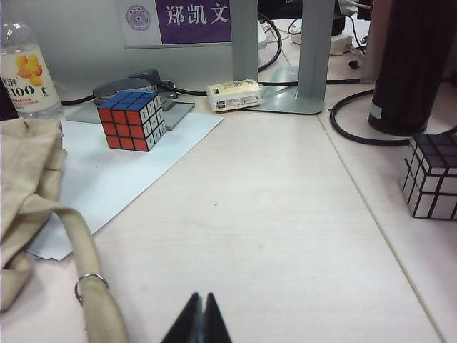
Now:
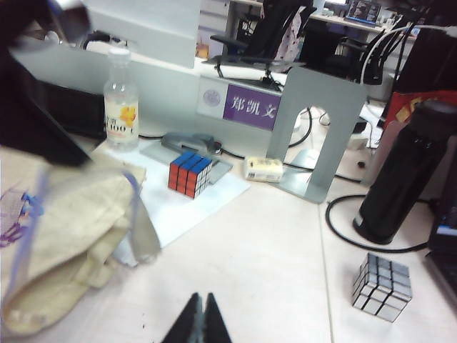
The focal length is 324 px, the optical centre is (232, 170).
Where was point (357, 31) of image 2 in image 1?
out of view
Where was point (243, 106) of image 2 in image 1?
[183, 15]
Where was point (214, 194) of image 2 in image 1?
[176, 138]
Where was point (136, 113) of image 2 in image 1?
[41, 65]
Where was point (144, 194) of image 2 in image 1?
[75, 161]
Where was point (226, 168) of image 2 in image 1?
[186, 108]
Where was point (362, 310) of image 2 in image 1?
[430, 219]
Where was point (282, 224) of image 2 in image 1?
[277, 147]
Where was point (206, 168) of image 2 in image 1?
[151, 104]
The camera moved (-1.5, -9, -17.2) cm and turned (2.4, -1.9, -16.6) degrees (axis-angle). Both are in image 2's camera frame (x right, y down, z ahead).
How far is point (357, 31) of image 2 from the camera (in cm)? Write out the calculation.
Match in image 1: out of view, so can't triangulate
Estimated depth ≈ 356.5 cm
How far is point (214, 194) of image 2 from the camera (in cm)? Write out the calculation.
Match in image 1: (176, 138)
Lens distortion: small
Without the rotation = (176, 138) rotated by (-2.4, 1.9, 16.6) degrees = (196, 139)
Shift in y = 139 - 194 = -55 px
Pixels from centre = 139 - 170 = -31 px
Depth = (focal length * move down - pixels from centre * move ahead) / shift = (324 * (-9) - (-31) * (-17.2)) / (-55) = (-2916 - 533.2) / (-55) = -3449.2 / (-55) = 62.7 cm
